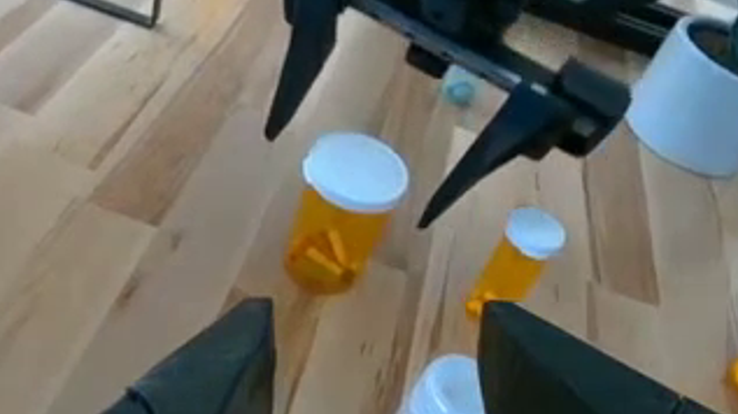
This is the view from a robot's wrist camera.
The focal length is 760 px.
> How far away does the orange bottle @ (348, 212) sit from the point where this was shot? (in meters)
0.324 m.
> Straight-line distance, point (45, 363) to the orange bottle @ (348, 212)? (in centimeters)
13.7 cm.
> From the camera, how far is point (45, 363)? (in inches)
11.4 in.
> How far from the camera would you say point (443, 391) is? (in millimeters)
268 mm.
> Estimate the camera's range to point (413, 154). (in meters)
0.463 m.
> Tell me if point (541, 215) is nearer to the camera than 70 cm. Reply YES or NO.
YES.
